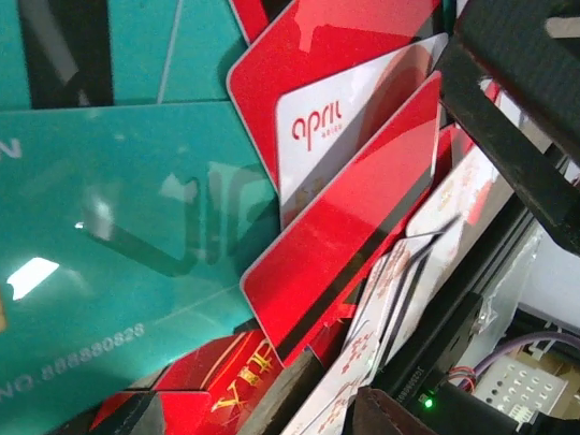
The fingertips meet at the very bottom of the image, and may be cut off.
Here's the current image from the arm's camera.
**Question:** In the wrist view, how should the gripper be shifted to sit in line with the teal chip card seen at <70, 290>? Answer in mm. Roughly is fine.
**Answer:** left: 33; up: 37

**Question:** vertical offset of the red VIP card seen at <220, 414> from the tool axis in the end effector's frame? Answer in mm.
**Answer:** down: 27

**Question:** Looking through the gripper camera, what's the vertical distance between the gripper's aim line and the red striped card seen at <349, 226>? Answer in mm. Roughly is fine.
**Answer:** up: 29

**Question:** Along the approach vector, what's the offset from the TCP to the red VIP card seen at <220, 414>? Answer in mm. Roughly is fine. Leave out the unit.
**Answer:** 27

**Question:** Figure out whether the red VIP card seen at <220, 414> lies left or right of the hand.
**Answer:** left

